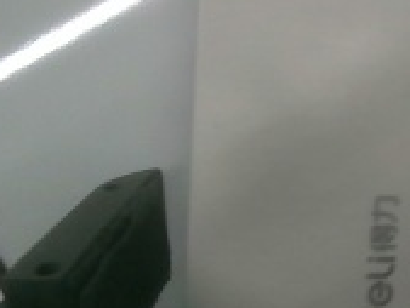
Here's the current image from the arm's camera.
(1) How far away from the viewer does the spot at (379,93) sit? No need to be exact.
Solution: 8 centimetres
(2) Let me check the distance from the white Deli eraser at (372,178) to the spot at (76,119). No need to be exact.
Solution: 6 centimetres
(3) In three-dimensional space, how far apart are the spot at (331,95) and the spot at (284,195)? No need to be exact.
Solution: 2 centimetres
(4) Depth of the white Deli eraser at (372,178) from the viewer? No need to be exact.
Solution: 8 centimetres
(5) what depth is the spot at (365,258) at
No need to be exact.
Solution: 8 centimetres
(6) What's the camera depth reading for the spot at (358,93)? No need to be exact.
Solution: 8 centimetres
(7) Could you estimate how far the spot at (20,90) is from the camera? No need to be exact.
Solution: 11 centimetres
(8) Find the depth of the spot at (76,119). No need to be exact.
Solution: 11 centimetres
